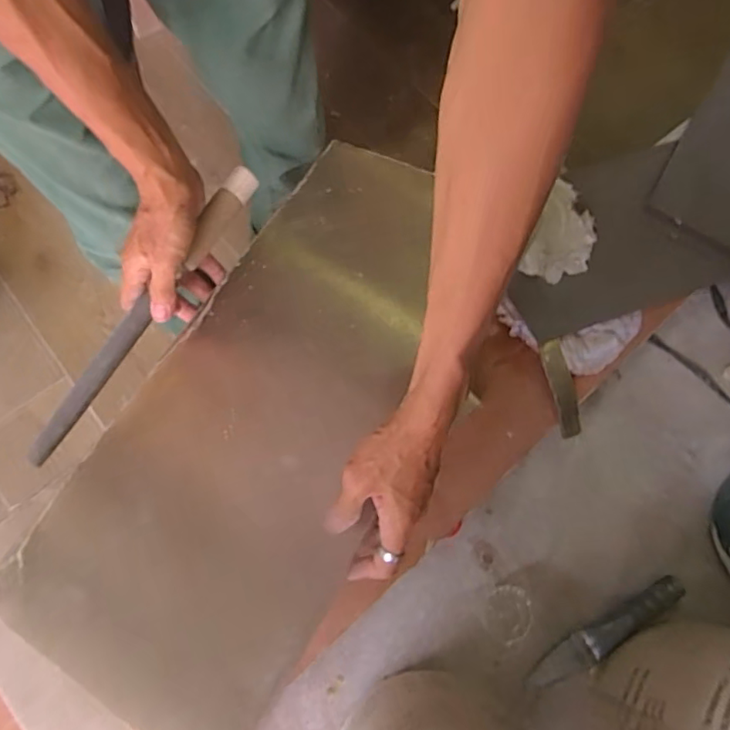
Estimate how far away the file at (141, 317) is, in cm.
49.4
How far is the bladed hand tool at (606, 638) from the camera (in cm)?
62.0
